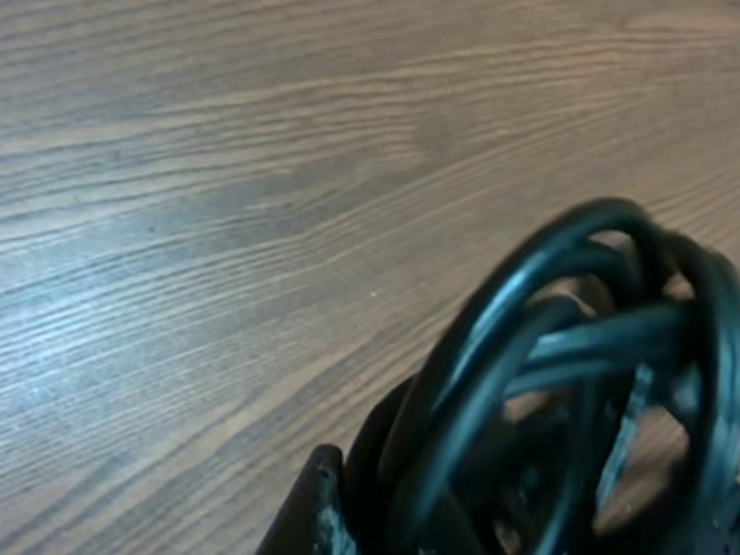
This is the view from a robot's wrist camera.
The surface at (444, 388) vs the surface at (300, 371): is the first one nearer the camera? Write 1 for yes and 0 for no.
1
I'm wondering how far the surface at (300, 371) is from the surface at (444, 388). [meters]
about 0.270 meters
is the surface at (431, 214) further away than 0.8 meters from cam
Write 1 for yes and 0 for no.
0
